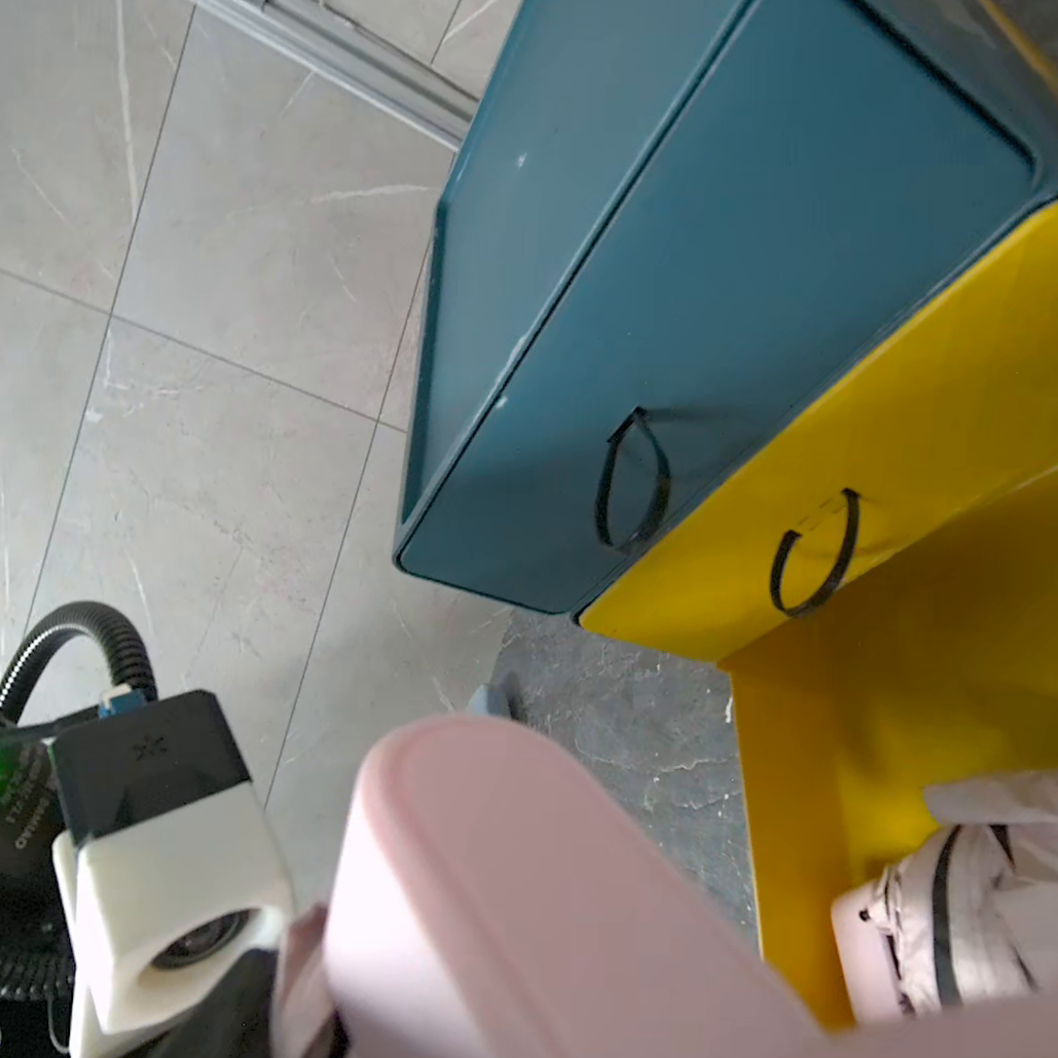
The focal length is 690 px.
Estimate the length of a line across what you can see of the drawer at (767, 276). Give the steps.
Real size ≈ 18.0 cm
Endpoints: (532, 608), (919, 62)
Apparent size = √((919 - 532)² + (608 - 62)²) = 669 px
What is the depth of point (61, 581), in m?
0.623
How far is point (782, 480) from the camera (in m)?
0.208
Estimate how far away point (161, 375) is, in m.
0.635
